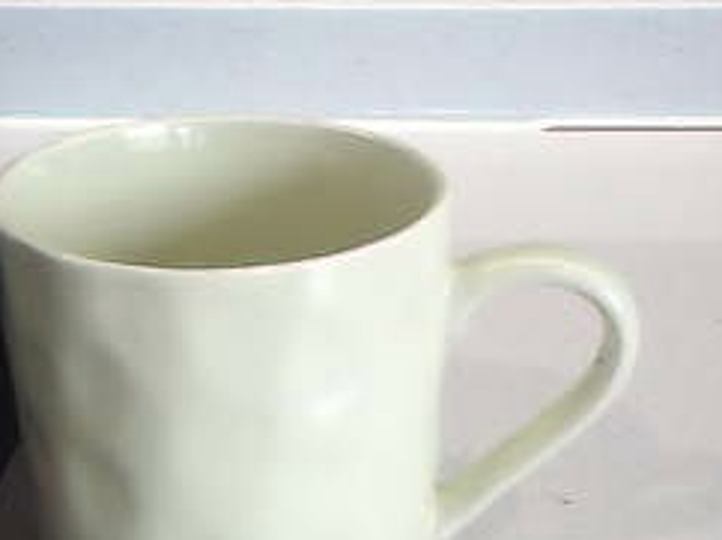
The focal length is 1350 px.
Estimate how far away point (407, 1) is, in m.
0.576
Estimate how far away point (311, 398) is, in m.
0.251
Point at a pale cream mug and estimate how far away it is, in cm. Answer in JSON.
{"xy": [231, 395], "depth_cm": 24.4}
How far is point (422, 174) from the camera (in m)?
0.283
